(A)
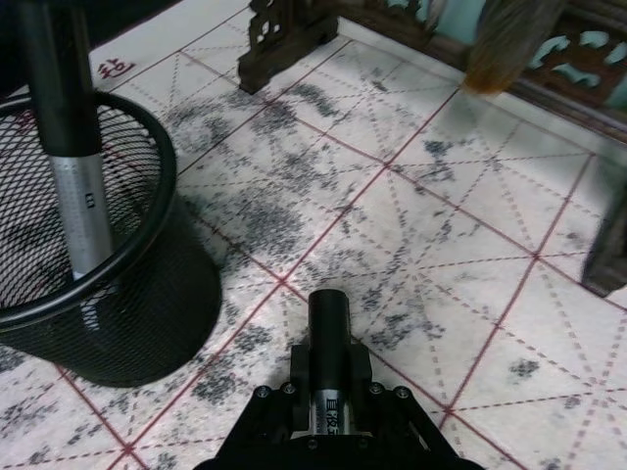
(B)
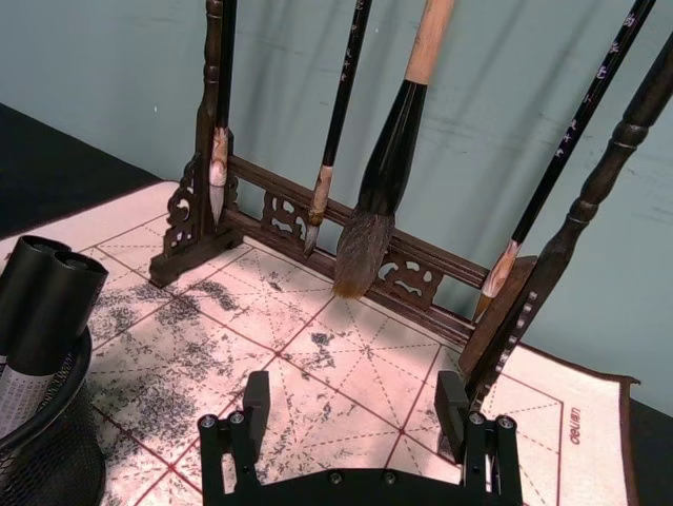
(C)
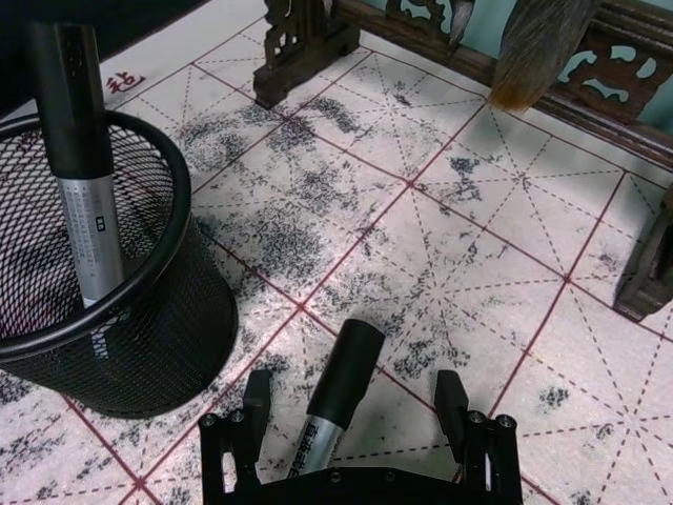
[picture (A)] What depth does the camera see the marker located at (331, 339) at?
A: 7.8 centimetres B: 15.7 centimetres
B: 15.7 centimetres

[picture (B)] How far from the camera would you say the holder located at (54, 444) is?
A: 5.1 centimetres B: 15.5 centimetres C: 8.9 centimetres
B: 15.5 centimetres

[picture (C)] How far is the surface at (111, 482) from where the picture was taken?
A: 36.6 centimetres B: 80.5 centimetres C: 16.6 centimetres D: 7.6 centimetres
C: 16.6 centimetres

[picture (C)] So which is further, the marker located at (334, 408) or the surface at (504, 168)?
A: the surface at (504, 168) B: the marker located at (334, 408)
A: the surface at (504, 168)

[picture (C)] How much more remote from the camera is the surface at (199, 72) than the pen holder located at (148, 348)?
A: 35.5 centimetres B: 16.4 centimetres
B: 16.4 centimetres

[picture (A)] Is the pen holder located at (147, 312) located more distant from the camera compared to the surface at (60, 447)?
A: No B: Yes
A: No

